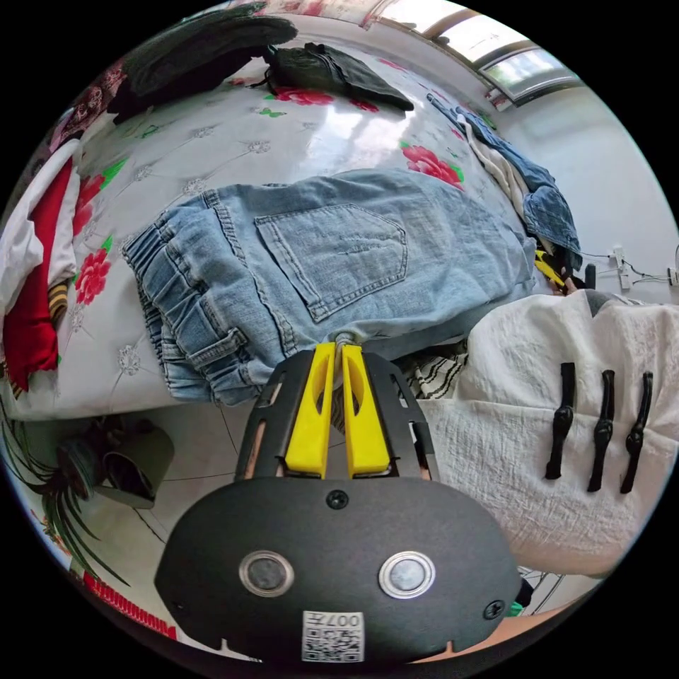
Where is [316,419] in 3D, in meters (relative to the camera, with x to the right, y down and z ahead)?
(-0.010, 0.030, 0.075)

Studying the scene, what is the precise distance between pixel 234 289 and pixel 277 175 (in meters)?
0.172

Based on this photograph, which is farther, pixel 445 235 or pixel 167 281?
pixel 445 235

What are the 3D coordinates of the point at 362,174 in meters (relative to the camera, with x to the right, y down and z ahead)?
(0.027, -0.214, 0.195)

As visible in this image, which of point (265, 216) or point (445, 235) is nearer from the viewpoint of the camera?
point (265, 216)

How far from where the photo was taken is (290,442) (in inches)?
2.63

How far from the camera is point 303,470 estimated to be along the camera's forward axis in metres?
0.060

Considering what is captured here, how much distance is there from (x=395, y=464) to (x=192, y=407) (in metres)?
1.007

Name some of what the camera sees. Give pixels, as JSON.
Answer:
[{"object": "potted plant", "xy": [92, 481]}, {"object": "light blue jeans", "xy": [339, 262]}]

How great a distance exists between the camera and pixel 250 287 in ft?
0.434

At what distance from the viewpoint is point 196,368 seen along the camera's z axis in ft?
0.431

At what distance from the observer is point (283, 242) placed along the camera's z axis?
0.523 feet

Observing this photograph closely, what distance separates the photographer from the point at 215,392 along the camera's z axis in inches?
5.48

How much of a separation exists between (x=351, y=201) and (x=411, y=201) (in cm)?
8.0

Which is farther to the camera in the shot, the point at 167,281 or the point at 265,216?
the point at 265,216

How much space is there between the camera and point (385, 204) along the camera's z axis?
0.198 metres

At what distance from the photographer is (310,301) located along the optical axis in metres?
0.164

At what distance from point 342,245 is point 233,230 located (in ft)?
0.340
